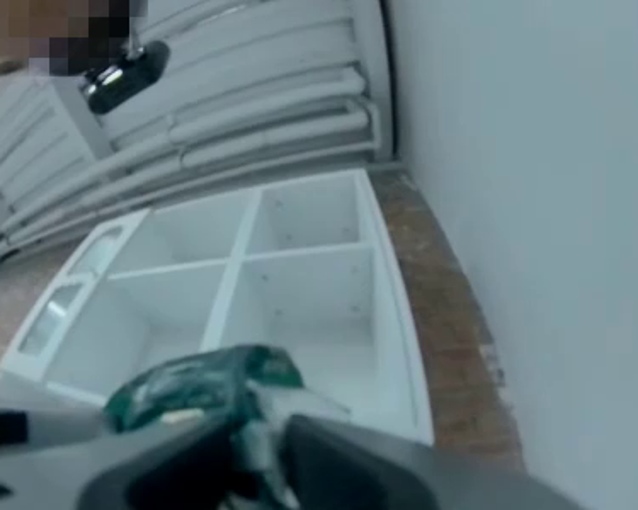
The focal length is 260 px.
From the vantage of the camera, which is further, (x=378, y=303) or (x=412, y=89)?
(x=412, y=89)

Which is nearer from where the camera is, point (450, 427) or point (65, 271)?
point (450, 427)

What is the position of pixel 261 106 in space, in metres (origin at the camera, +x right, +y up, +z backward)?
(-0.231, 0.677, -1.077)

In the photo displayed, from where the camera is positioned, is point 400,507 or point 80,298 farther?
point 80,298

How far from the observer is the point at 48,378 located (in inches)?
11.84

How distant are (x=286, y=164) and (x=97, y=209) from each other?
4.464ft

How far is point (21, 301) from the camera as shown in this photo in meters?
1.038

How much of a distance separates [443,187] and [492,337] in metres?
0.541

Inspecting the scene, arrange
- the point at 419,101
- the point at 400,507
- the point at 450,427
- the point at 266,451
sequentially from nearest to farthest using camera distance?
1. the point at 400,507
2. the point at 266,451
3. the point at 450,427
4. the point at 419,101

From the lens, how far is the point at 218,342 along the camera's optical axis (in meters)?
0.351

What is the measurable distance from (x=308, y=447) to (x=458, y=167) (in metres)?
0.900

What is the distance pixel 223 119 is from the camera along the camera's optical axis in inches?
43.40

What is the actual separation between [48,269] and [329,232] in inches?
82.65

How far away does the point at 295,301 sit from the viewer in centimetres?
56.9

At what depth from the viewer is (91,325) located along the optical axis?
1.459 feet

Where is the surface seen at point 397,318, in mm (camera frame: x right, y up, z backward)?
(111, -86, -354)

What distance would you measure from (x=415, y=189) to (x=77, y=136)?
204.7cm

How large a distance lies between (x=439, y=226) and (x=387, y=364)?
2.430 ft

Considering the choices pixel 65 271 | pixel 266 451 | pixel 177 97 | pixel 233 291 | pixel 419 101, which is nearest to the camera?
pixel 266 451

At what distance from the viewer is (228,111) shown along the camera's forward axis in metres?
1.089

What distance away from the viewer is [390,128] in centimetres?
135.0

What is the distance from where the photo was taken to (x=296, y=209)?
751 mm

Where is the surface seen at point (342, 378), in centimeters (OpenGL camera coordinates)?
(5.9, -26.1, -51.7)
